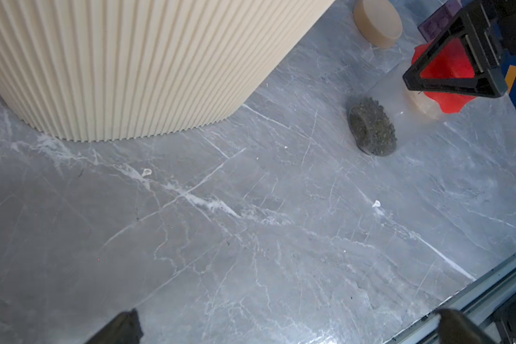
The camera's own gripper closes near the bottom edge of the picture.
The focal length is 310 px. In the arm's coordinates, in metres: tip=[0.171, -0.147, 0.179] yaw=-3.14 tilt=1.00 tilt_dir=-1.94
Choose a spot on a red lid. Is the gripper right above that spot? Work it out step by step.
Red lid: pixel (451, 66)
Spot straight below the gripper: (179, 313)
Error right in the image: about 0.168 m
Error up in the image: about 0.177 m
Image right, in the arm's axes = (cos(yaw), sin(yaw)) = (cos(-3.14), sin(-3.14)) = (-1.000, -0.002)
Image up, in the arm's axes = (-sin(yaw), cos(yaw)) = (0.002, -1.000)
Move = error right * image right + error up * image up = 0.168 * (-1.000, -0.002) + 0.177 * (0.002, -1.000) = (-0.168, -0.177) m
Target = tip + move = (0.171, -0.147) + (-0.168, -0.177) = (0.003, -0.324) m
Length of the move = sqrt((-0.168)^2 + (-0.177)^2) = 0.244 m
Lined up (within 0.02 m)? 0.244 >= 0.02, so no
